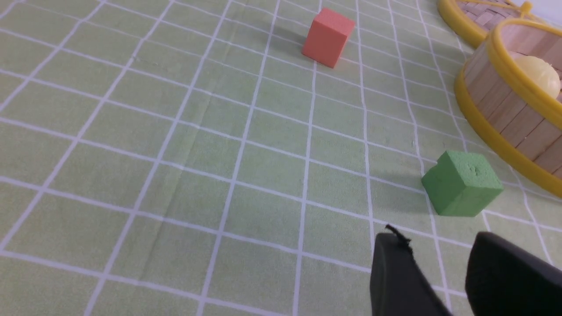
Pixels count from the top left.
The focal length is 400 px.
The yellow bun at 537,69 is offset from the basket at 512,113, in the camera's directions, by 0.039 meters to the right, 0.045 meters up and 0.026 meters forward.
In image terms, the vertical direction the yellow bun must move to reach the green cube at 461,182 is down.
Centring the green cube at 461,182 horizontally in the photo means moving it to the left.
